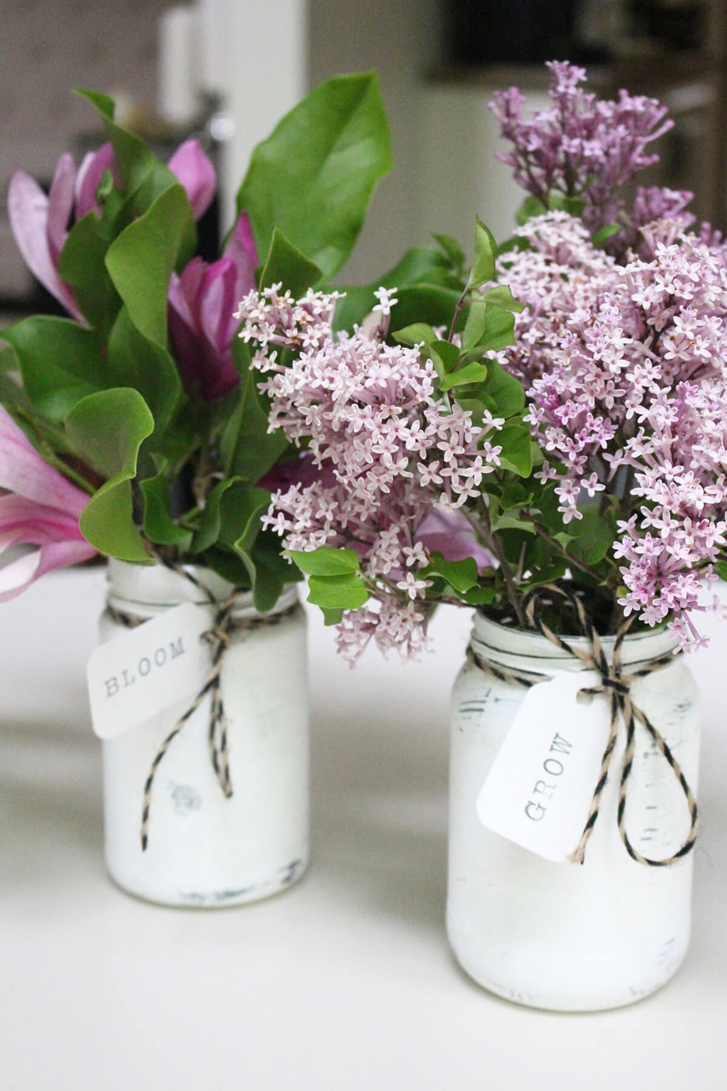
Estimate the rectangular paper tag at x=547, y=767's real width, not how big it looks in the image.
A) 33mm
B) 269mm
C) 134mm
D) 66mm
A
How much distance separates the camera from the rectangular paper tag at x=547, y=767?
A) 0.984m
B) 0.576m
B
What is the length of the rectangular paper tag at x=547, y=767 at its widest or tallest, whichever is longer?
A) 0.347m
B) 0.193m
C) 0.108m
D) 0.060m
D
